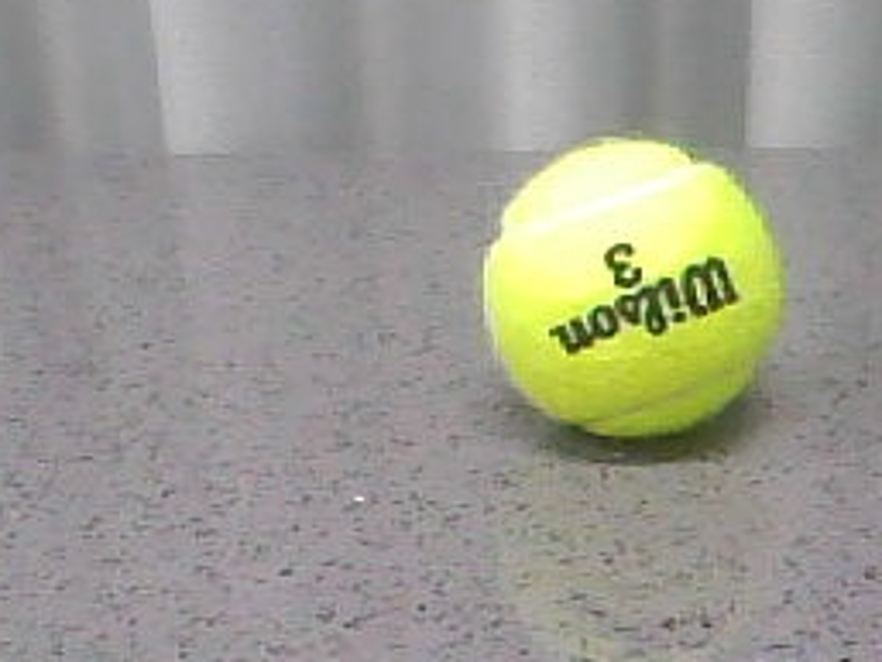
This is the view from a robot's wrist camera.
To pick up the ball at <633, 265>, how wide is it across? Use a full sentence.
A gripper closing on the ball at <633, 265> needs an opening of about 2.5 inches.
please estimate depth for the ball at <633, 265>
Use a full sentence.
The ball at <633, 265> lies at roughly 13.9 inches from the camera.
